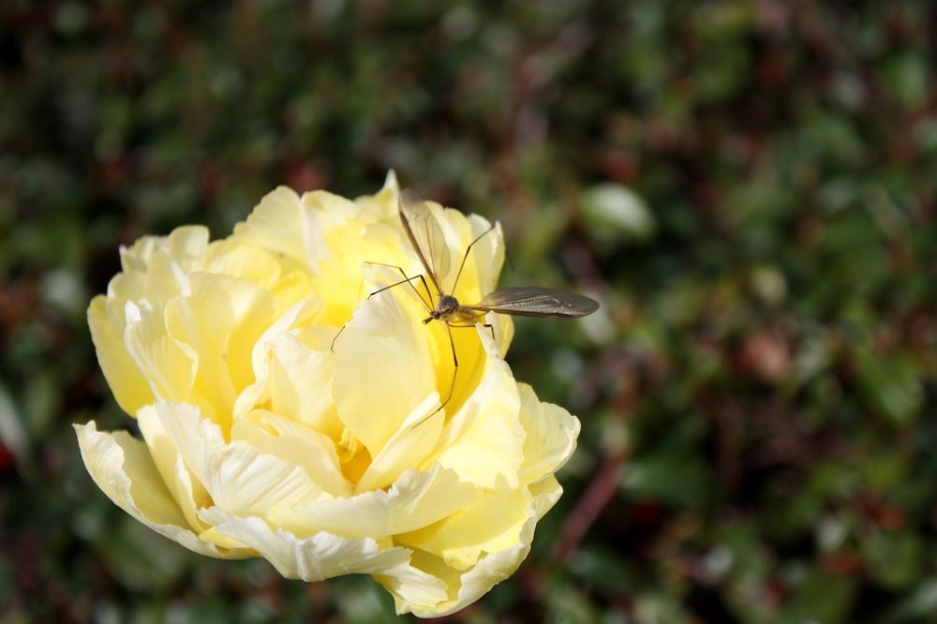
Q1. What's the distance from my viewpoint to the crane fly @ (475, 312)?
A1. I'd say 236 millimeters.

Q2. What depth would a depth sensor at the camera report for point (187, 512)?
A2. Approximately 230 millimeters.

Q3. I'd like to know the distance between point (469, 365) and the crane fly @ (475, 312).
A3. Around 12 millimeters.

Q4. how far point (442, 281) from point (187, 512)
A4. approx 54 millimeters

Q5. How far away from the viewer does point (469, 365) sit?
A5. It's about 244 millimeters away.

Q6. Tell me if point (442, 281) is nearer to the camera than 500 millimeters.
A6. yep

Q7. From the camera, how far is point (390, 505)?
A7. About 218 millimeters from the camera.

